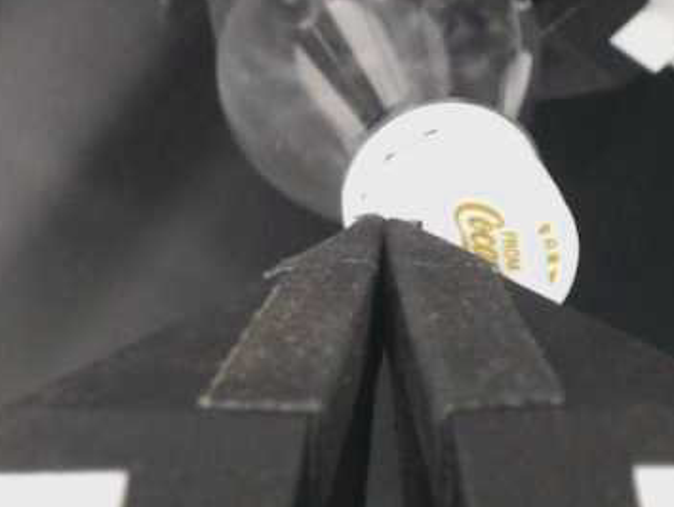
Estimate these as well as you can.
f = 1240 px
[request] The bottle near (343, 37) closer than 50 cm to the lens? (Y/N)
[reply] Y
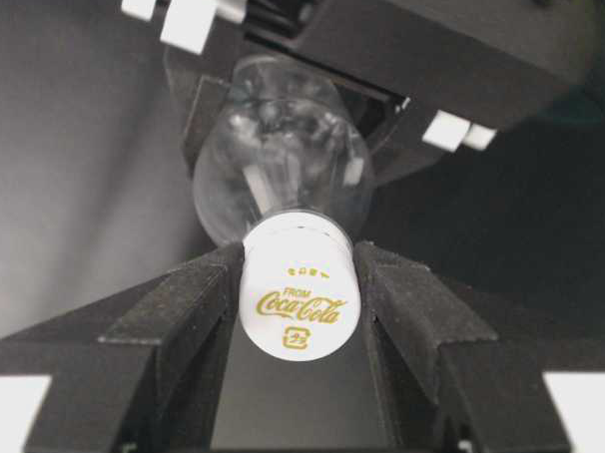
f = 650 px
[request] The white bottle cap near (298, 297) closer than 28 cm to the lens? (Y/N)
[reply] Y
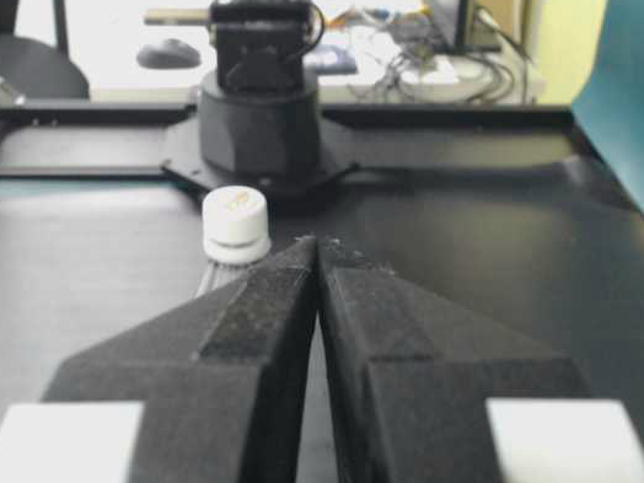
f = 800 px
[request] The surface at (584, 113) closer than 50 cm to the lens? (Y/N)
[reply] N
